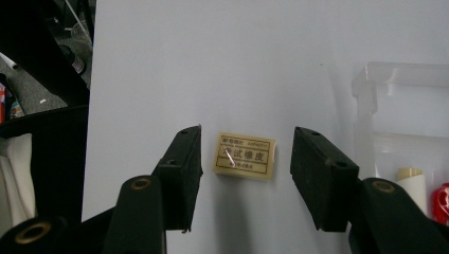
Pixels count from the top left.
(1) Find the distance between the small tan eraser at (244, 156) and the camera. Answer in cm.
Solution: Maybe 12.6 centimetres.
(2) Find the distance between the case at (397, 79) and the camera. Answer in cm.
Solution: Maybe 14.5 centimetres.
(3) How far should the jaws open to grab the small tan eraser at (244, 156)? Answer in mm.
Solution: The small tan eraser at (244, 156): about 22 millimetres.
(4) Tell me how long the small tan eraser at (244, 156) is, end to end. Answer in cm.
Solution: around 3.2 centimetres
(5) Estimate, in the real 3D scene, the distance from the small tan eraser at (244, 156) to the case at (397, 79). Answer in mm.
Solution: About 111 millimetres apart.
